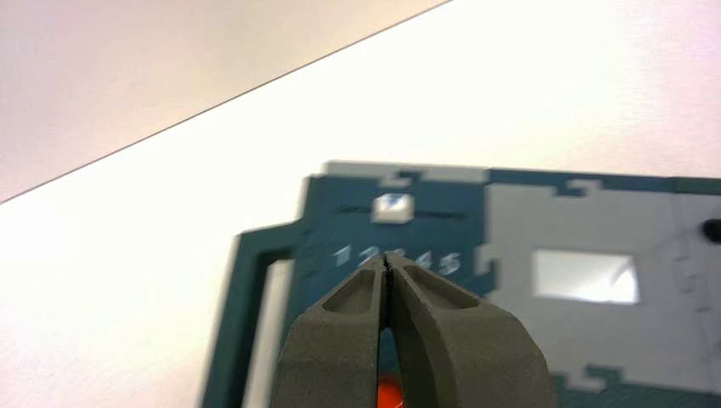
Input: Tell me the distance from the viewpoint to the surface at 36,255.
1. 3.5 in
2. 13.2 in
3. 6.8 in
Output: 2
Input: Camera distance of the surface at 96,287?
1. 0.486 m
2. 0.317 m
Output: 2
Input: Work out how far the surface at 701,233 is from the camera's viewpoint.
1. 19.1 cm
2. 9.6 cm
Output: 1
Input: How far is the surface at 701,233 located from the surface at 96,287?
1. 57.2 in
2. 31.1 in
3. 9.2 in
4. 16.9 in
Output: 4
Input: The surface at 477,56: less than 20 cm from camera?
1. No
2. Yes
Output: 1
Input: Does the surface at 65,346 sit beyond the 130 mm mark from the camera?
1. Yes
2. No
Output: 1
